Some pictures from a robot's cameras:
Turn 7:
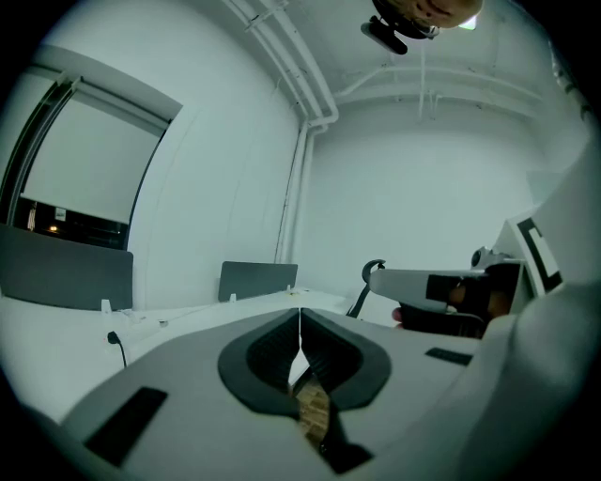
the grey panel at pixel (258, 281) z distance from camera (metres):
0.951
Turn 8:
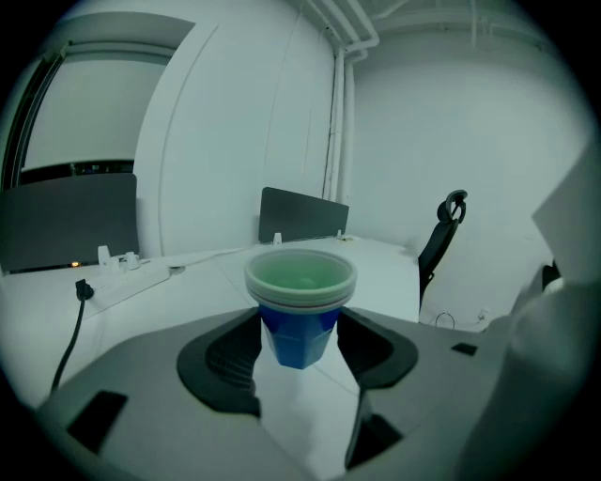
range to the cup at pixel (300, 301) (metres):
0.061
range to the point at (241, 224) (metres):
0.642
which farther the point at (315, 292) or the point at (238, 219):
point at (238, 219)
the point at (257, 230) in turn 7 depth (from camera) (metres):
1.098
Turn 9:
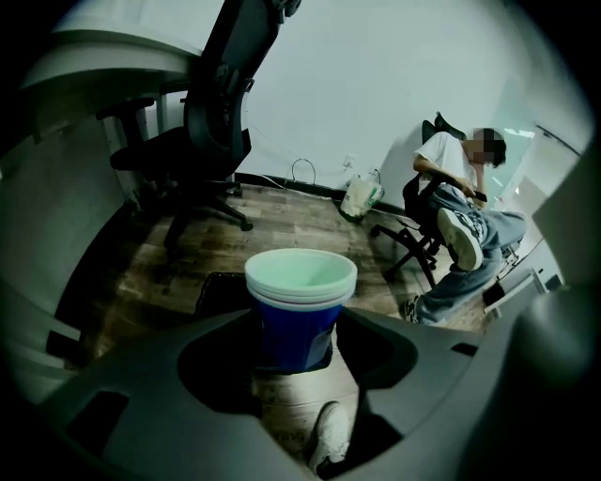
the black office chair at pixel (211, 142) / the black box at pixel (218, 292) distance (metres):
0.438
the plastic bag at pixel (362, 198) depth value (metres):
0.939
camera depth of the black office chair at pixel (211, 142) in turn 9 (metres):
0.350
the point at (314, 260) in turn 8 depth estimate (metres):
0.103
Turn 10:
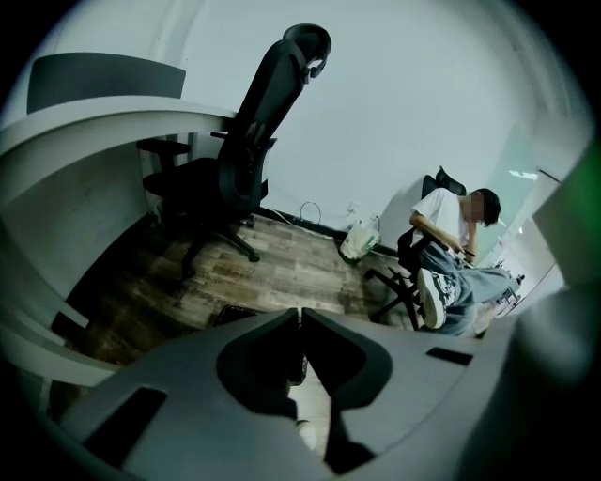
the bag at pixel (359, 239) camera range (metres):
1.068
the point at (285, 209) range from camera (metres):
1.217
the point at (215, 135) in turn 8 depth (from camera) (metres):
0.449
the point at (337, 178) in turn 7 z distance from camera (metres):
1.487
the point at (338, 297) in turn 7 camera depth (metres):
1.258
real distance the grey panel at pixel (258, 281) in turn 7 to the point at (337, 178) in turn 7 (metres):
1.330
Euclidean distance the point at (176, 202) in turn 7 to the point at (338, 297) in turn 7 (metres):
1.412
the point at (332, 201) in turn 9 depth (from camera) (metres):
1.227
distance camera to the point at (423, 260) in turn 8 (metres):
0.584
